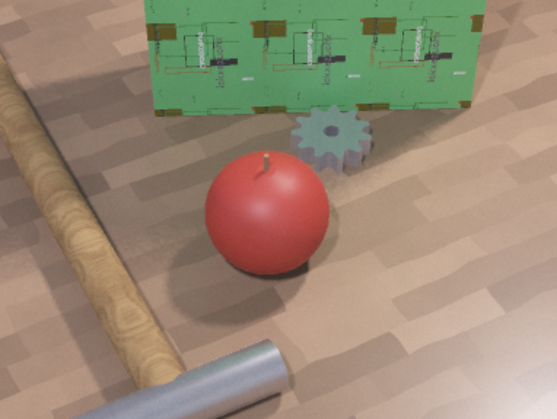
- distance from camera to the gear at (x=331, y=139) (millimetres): 714
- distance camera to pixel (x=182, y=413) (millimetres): 565
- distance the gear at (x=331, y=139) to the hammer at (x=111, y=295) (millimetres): 177
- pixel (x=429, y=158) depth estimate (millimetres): 721
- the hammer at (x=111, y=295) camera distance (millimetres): 611
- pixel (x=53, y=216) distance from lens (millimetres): 657
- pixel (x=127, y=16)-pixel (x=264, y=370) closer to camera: pixel (x=264, y=370)
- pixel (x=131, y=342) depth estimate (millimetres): 591
